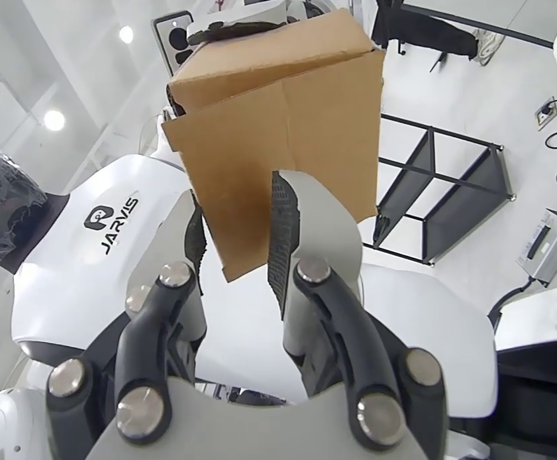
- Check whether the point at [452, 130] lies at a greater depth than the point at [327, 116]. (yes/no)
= yes
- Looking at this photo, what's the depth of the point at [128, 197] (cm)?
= 37.1
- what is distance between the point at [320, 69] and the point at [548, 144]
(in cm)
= 174.2
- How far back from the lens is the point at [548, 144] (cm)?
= 136.2
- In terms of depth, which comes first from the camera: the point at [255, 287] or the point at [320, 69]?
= point at [320, 69]
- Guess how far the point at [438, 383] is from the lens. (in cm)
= 7.2
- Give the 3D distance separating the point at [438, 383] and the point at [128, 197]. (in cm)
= 37.4
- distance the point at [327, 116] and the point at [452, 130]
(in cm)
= 263.4
